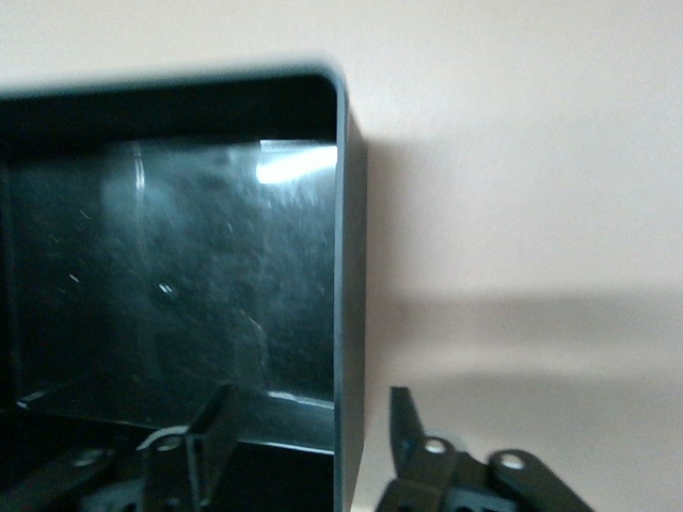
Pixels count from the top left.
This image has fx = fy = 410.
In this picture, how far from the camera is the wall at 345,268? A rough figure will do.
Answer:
~172 mm.
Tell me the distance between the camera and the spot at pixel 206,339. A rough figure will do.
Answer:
~299 mm.
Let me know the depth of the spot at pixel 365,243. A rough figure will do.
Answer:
~265 mm.
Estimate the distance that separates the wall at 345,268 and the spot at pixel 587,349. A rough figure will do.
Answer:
~169 mm.
